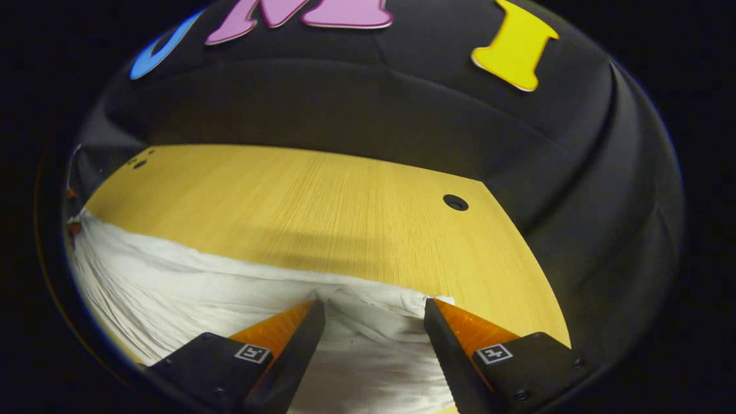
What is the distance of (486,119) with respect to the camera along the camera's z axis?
1.148 ft

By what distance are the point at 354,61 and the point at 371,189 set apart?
0.858 feet

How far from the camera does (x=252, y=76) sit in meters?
0.265

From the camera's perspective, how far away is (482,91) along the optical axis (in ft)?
0.975

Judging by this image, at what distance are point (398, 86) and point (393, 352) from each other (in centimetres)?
41.9

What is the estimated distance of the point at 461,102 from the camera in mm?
324

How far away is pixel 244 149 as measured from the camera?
1.415 ft

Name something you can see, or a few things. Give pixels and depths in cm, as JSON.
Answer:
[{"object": "black cloth wall", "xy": [375, 112], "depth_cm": 35.4}, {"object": "table", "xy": [316, 203], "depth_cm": 30.5}, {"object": "trousers", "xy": [212, 294], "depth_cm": 13.9}]

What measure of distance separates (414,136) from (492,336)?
0.406m

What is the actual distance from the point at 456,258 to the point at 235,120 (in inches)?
19.82

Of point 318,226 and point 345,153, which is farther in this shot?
point 345,153

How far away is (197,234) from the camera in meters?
0.216

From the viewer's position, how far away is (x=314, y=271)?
0.634 ft

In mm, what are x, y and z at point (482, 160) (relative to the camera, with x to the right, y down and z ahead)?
(277, -132, 439)

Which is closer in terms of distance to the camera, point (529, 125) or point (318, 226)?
point (318, 226)

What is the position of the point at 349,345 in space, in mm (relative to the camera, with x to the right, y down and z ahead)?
(-16, 128, 134)

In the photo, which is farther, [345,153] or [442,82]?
[345,153]

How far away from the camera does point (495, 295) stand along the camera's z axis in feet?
0.668
